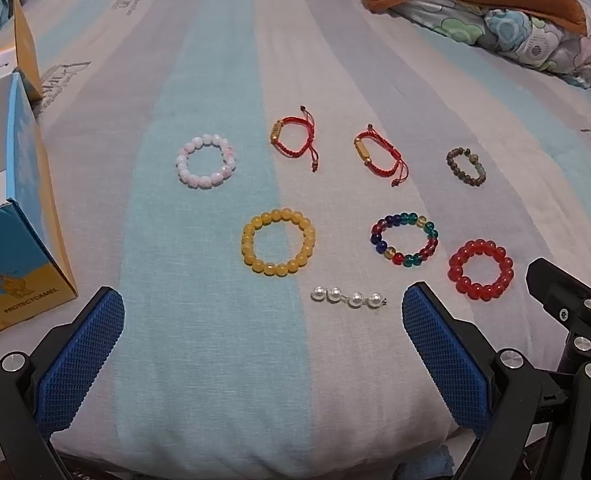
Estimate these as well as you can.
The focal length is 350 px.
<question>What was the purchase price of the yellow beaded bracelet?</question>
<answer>The price cannot be determined from the photo.</answer>
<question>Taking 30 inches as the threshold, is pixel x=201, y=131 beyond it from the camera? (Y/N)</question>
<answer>N</answer>
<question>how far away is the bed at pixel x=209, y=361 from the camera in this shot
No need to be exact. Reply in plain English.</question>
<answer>I'd estimate 9 inches.</answer>
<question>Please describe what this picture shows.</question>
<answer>Several beaded and corded bracelets are laid out on a striped fabric surface, with the black and blue fingers of grippers visible at the lower edges and a box at the left.</answer>
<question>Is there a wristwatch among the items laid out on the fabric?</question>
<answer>No, there is not.</answer>
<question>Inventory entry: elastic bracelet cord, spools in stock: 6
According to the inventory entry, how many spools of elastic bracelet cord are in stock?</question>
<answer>The entry lists 6 spools in stock.</answer>
